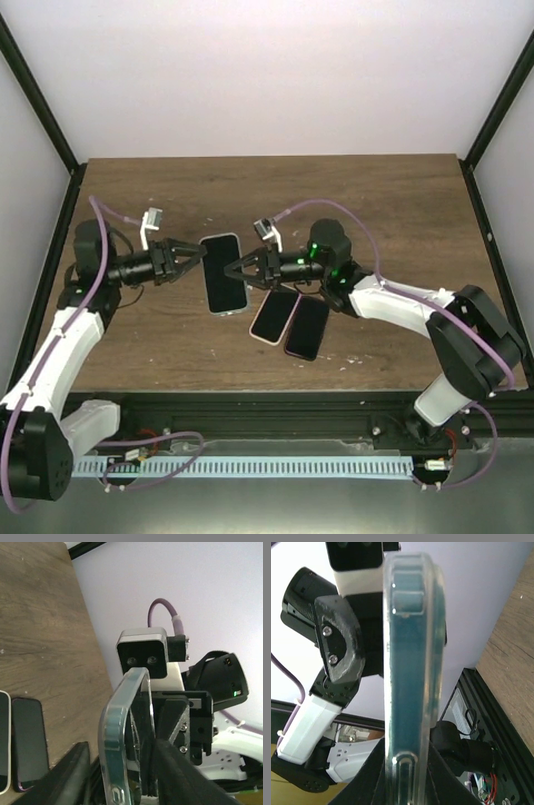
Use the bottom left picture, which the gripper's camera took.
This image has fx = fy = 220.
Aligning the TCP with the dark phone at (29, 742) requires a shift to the left.
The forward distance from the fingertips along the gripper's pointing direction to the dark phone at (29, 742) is 212 mm.
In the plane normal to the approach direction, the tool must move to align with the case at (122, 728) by 0 mm to the left and 17 mm up.
